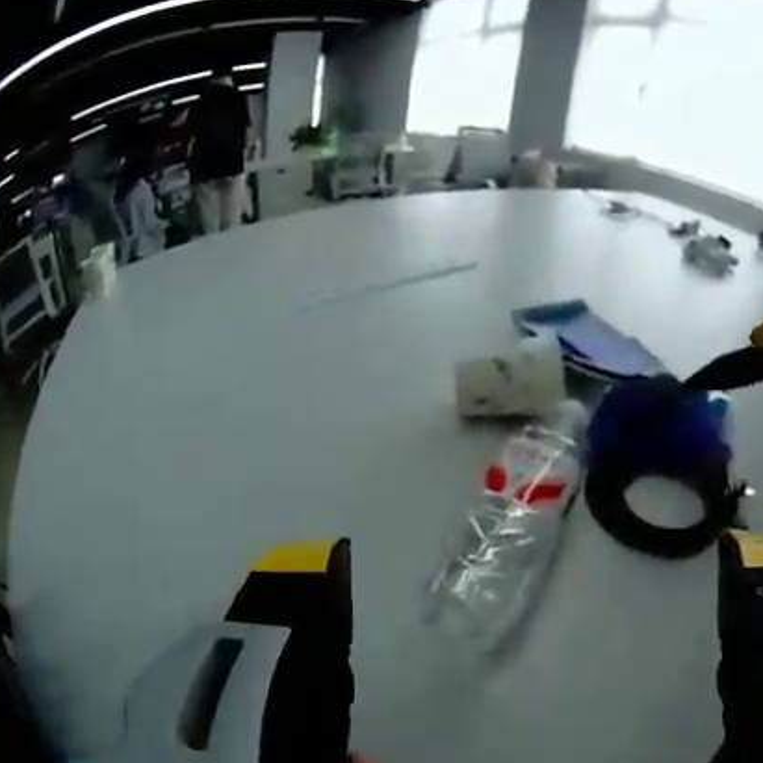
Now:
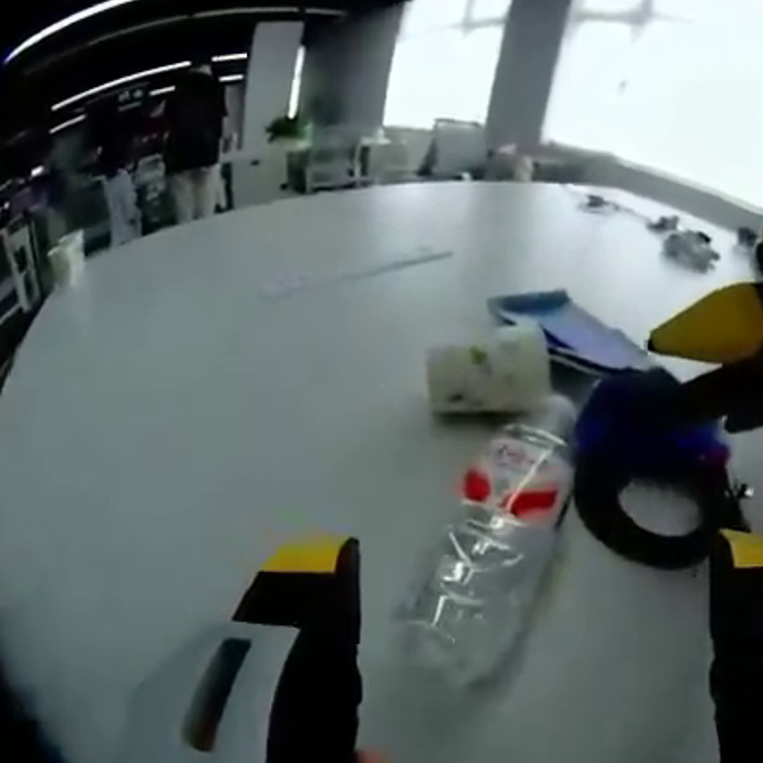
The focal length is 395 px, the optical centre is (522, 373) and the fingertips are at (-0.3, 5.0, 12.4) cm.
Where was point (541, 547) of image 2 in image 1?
[550, 532]
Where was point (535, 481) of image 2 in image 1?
[547, 476]
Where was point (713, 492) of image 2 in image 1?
[715, 490]
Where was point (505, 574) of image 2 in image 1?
[518, 554]
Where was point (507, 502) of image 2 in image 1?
[523, 494]
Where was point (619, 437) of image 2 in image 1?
[627, 438]
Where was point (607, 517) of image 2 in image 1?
[614, 510]
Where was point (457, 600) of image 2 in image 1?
[476, 574]
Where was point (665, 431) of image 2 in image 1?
[671, 433]
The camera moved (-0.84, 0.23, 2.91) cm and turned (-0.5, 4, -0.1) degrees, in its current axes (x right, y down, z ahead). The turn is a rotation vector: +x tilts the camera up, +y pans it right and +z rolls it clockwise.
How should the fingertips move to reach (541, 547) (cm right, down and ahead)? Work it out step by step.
Same point in image 1: (550, 532)
Lens distortion: small
Without the rotation = (550, 532) rotated by (0.5, -4, 0.1) degrees = (522, 528)
Disparity in x = 522 − 541 = -19 px
Pixels from centre = 522 − 522 = 0 px
Depth = (focal length × move right − pixels from centre × move ahead) ÷ disparity = (395 × (-0.84) − 0 × 2.91) ÷ (-19) = (-331.8 − 0) ÷ (-19) = -331.8 ÷ (-19) = 17.5 cm
Right of the camera ≈ 0.9 cm
Down from the camera ≈ 8.3 cm
Offset = (right, down, depth) − fingertips = (0.9, 8.3, 17.5) − (-0.3, 5.0, 12.4) = (1.2, 3.3, 5.1) cm
Between the fingers? no
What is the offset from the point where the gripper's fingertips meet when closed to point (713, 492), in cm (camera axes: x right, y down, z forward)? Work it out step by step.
Same point in image 1: (715, 490)
Lens distortion: large, but it mostly cancels out here
Without the rotation = (715, 490) rotated by (0.5, -4, 0.1) degrees = (681, 483)
Disparity in x = 681 − 713 = -32 px
Pixels from centre = 681 − 522 = 159 px
Depth = (focal length × move right − pixels from centre × move ahead) ÷ disparity = (395 × (-0.84) − 159 × 2.91) ÷ (-32) = (-331.8 − 462.69) ÷ (-32) = -794.49 ÷ (-32) = 24.8 cm
Right of the camera ≈ 13.6 cm
Down from the camera ≈ 8.5 cm
Offset = (right, down, depth) − fingertips = (13.6, 8.5, 24.8) − (-0.3, 5.0, 12.4) = (13.9, 3.5, 12.4) cm
Between the fingers? no
